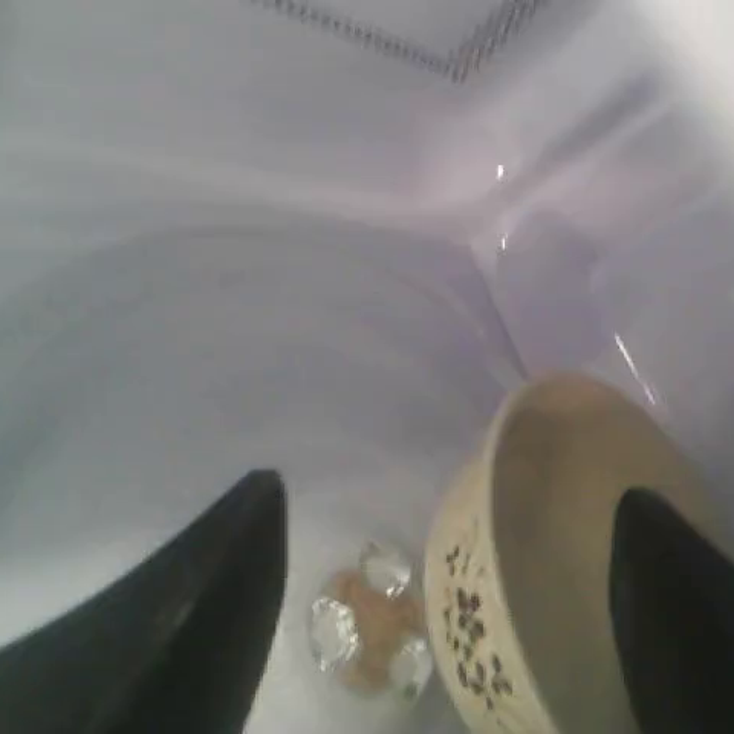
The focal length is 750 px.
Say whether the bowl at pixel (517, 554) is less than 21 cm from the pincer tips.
Yes.

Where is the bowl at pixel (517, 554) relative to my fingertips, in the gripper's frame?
Right 2.1 cm / down 7.7 cm / forward 9.9 cm.

